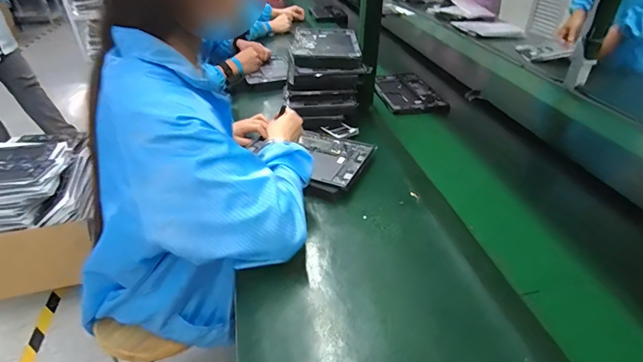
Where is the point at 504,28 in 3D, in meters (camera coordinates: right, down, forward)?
(0.848, -0.706, 1.738)

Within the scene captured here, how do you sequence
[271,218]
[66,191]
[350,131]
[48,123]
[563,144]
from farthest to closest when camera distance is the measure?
[48,123], [563,144], [66,191], [350,131], [271,218]

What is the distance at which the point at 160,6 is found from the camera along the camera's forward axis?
511mm

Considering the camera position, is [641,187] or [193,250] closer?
[193,250]

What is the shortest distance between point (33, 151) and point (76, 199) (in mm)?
441

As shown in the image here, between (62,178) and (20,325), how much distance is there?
52.7cm

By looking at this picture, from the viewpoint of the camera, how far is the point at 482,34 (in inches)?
64.96

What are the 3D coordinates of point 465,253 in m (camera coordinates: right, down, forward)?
(0.230, 0.115, 0.601)

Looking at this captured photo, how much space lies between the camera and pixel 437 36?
2.153m

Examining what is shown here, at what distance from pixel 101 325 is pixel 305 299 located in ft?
1.779

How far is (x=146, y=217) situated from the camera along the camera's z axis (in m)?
0.507

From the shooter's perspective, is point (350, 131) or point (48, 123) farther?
point (48, 123)

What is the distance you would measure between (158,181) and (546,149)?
1.681 metres

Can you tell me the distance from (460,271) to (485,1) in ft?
7.010

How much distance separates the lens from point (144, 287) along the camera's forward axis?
26.04 inches

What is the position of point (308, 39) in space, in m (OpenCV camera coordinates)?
(-0.034, -0.381, 1.016)

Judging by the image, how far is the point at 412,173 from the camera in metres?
0.784

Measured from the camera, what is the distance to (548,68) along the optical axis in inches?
55.89

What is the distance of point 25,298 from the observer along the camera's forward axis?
55.19 inches

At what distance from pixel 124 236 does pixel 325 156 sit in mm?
408

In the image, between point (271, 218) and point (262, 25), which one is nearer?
point (271, 218)

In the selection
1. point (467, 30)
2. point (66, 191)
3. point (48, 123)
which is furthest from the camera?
point (48, 123)

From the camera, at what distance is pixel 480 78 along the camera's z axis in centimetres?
209.8
